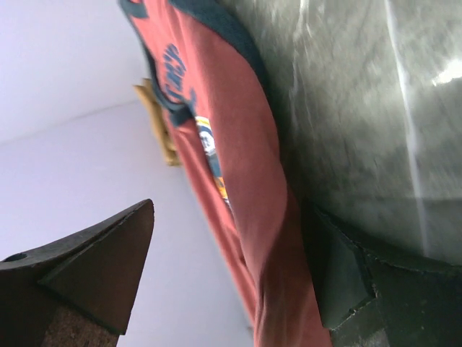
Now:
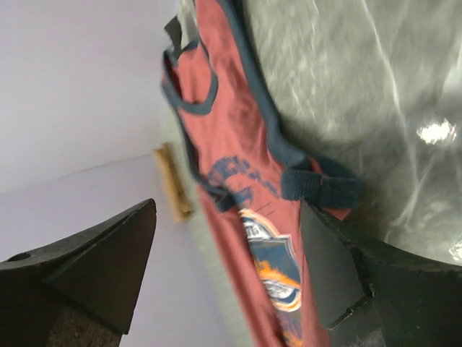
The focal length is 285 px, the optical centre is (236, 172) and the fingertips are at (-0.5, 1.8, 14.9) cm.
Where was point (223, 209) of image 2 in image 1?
[178, 122]
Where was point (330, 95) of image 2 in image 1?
out of view
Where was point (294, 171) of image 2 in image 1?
out of view
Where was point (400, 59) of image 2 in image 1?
out of view
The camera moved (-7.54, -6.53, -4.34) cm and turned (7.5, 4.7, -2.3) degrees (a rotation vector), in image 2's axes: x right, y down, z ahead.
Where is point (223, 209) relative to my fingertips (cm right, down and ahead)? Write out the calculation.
Same point in image 1: (178, 122)
Lens distortion: small
Without the rotation = (178, 122) rotated by (-7.5, -4.7, 2.3) degrees = (156, 156)
Shift in x = 156 - 223 = -67 px
Pixels from centre = 156 - 236 = -80 px
Depth = (focal length * move right - pixels from centre * move ahead) / shift = (285 * (-7.54) - (-80) * (-4.34)) / (-67) = (-2148.9 - 347.2) / (-67) = -2496.1 / (-67) = 37.3 cm
Right of the camera = (x - centre x) * depth / focal length = (223 - 236) * 37.3 / 285 = -1.7 cm
Down from the camera = (y - centre y) * depth / focal length = (209 - 172) * 37.3 / 285 = 4.8 cm
From the fingertips = (right, down, depth) - fingertips = (-1.7, 4.8, 37.3) - (-0.5, 1.8, 14.9) = (-1.2, 3.0, 22.4) cm
Would closing now pinch that exact spot? no
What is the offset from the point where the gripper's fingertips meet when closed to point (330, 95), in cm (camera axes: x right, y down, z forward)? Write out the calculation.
Same point in image 1: out of view, so can't triangulate
Depth by eye ~ 17.6 cm
Right of the camera = (x - centre x) * depth / focal length = (330 - 236) * 17.6 / 285 = 5.8 cm
Down from the camera = (y - centre y) * depth / focal length = (95 - 172) * 17.6 / 285 = -4.8 cm
From the fingertips = (right, down, depth) - fingertips = (5.8, -4.8, 17.6) - (-0.5, 1.8, 14.9) = (6.3, -6.6, 2.7) cm
Would closing now pinch that exact spot? no
